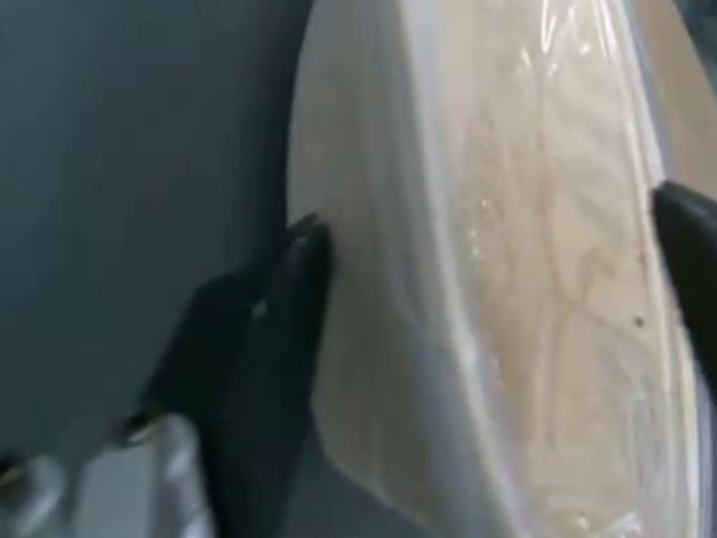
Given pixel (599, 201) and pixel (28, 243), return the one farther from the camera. I'd go with pixel (599, 201).
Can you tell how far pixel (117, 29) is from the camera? Roughly 15.9 cm.
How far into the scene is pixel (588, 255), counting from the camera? About 18.5 cm from the camera.
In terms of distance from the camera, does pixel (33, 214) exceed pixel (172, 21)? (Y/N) N
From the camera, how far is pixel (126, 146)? 15.4 cm, roughly.
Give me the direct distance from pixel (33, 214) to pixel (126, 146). Estimated: 2.4 cm.
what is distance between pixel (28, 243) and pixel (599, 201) That's roughly 14.3 cm.
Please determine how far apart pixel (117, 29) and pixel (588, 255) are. I get 12.9 cm.
